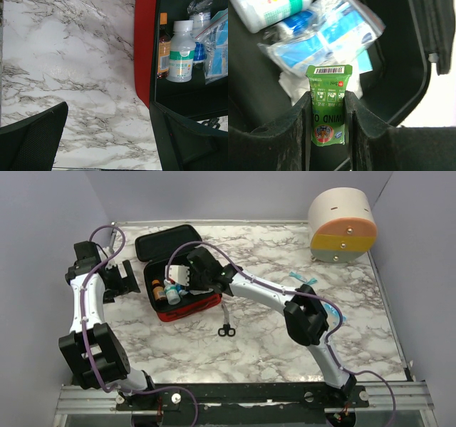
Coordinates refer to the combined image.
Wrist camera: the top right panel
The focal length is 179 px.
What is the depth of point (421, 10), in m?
0.201
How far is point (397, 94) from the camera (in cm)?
24.3
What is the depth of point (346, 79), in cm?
12.6
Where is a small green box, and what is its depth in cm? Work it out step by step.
Position in the image: (328, 79)
Endpoints: (329, 65), (331, 144)
Span in pixels = √((331 − 329)² + (144 − 65)²) = 79 px
Real span ≈ 5.7 cm
Depth = focal length × real span / span in pixels = 179 × 5.7 / 79 = 12.9 cm
